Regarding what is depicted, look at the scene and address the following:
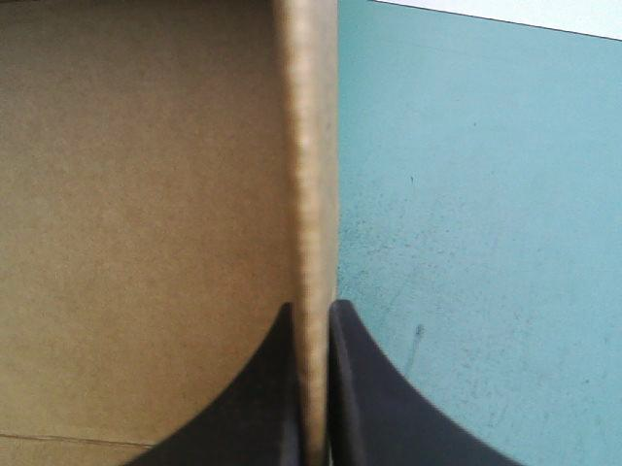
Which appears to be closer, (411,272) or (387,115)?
(411,272)

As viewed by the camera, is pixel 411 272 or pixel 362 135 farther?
pixel 362 135

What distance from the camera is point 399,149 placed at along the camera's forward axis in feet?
1.588

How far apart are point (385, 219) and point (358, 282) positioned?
0.217 feet

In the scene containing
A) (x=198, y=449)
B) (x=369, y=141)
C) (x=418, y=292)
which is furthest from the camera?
(x=369, y=141)

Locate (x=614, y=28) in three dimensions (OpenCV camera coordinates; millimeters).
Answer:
(323, -194, 514)

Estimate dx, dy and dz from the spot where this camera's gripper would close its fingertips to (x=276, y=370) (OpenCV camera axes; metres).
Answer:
(-0.007, -0.004, -0.036)

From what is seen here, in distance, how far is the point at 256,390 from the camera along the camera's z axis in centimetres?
7.9

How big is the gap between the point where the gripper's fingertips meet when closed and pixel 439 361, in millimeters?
312

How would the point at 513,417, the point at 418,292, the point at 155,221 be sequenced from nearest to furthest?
1. the point at 155,221
2. the point at 513,417
3. the point at 418,292

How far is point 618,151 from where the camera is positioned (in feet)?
1.505

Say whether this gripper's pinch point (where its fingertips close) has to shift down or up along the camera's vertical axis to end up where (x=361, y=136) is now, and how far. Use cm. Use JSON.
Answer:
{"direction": "up", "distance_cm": 10.9}

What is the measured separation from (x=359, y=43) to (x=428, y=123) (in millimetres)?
129

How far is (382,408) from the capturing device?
0.244ft

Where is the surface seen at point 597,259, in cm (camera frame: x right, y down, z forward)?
(24.9, 4.3, 42.1)

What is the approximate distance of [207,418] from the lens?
7.1 cm

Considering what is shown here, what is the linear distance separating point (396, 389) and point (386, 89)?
467mm

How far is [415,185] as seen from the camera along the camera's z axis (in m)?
0.466

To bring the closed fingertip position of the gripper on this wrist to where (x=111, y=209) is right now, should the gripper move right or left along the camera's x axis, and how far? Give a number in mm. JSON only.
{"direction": "left", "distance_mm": 73}

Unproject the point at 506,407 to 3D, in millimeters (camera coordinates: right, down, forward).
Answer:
(155, 155, 382)

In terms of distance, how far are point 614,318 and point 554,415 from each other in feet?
0.315

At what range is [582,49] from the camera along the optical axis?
50.9 centimetres

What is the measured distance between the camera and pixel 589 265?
420 mm

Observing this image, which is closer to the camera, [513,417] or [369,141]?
[513,417]

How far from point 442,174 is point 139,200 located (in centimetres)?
35.3

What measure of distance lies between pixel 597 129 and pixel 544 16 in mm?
146

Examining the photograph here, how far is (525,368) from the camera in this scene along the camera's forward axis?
1.286 feet
